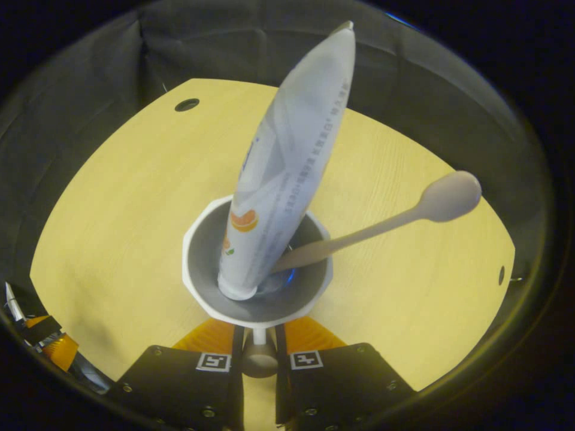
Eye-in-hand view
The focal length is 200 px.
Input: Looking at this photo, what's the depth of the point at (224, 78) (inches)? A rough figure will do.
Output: 18 inches
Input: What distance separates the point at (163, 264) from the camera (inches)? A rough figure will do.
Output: 8 inches
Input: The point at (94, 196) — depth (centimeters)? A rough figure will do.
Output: 23 centimeters
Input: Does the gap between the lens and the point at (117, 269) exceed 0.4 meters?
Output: nope
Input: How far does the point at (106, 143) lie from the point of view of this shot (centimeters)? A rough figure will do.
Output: 28 centimeters
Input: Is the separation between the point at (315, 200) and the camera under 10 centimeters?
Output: nope
